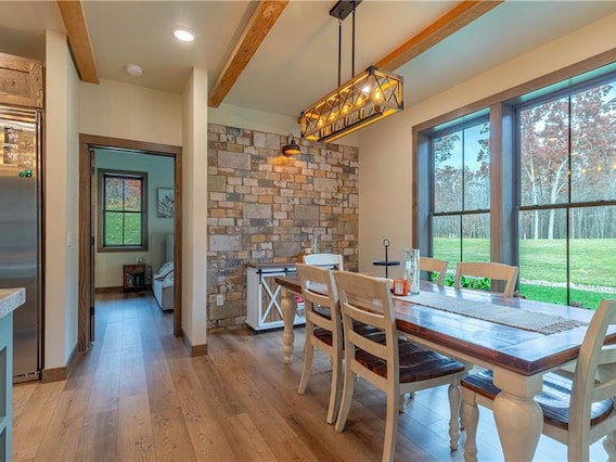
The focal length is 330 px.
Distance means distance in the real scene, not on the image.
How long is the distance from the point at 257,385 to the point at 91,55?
10.1 feet

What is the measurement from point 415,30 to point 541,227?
2.05m

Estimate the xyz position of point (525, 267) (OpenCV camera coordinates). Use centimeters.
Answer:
(208, 35, 310)

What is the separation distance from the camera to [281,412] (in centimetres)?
216

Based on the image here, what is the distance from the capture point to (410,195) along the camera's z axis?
13.2ft

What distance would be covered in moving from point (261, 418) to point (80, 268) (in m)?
2.43

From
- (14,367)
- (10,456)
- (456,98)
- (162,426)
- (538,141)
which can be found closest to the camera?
(10,456)

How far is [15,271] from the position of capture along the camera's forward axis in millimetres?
2502

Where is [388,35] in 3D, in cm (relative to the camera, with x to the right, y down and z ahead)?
(65, -157, 262)

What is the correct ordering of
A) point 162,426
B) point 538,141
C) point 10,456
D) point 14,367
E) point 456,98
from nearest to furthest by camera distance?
point 10,456 → point 162,426 → point 14,367 → point 538,141 → point 456,98

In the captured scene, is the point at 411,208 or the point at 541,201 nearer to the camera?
the point at 541,201

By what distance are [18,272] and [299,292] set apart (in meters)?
2.17

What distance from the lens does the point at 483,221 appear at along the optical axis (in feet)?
11.1

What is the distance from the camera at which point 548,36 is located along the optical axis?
262 cm

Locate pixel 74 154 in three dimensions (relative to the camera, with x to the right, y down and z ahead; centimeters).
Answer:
(-219, -71, 305)

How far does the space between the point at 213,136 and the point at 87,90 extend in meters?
1.30

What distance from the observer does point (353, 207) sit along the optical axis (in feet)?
16.3

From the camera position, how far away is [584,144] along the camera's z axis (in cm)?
266

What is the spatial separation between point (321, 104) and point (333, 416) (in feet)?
7.10

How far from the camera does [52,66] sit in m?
2.62

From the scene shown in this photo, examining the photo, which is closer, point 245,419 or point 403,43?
point 245,419

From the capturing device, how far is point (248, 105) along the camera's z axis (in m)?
4.10

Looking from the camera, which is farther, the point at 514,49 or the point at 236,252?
the point at 236,252
